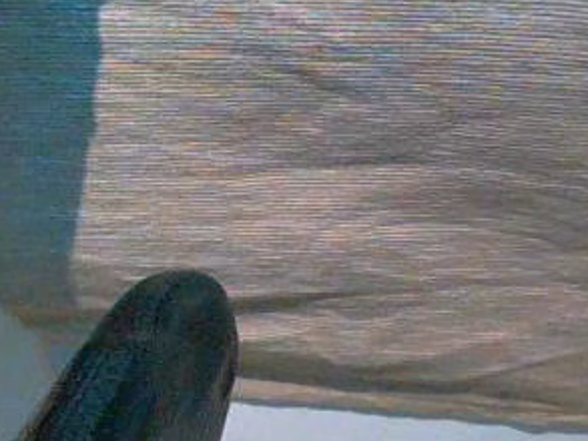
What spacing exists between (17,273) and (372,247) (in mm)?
127

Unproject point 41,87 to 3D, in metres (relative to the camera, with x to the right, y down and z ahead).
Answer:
(-0.073, -0.039, 0.244)

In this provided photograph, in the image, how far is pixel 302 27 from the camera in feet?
0.736

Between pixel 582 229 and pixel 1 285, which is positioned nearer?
pixel 582 229

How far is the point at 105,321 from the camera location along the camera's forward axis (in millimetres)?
85

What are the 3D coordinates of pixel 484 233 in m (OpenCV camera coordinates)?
(0.062, 0.004, 0.258)

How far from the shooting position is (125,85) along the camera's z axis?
0.241 meters

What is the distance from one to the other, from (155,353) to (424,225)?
0.623 ft

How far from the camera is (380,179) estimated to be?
0.250m

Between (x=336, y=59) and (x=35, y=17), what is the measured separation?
0.278ft

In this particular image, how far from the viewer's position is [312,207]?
0.260 metres

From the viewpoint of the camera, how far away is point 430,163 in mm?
245

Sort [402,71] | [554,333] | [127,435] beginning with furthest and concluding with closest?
[554,333], [402,71], [127,435]

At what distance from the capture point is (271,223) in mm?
266

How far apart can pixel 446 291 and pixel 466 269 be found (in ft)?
0.041

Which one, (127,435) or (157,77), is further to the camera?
(157,77)

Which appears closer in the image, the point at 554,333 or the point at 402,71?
the point at 402,71

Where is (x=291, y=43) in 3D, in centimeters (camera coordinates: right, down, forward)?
(0.0, -5.0, 22.8)

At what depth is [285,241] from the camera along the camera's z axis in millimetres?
269

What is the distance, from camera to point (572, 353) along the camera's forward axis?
0.288 meters

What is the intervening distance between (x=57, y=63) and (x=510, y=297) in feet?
0.538

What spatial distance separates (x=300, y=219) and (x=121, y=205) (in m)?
0.058

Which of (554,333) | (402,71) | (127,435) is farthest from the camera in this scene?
(554,333)
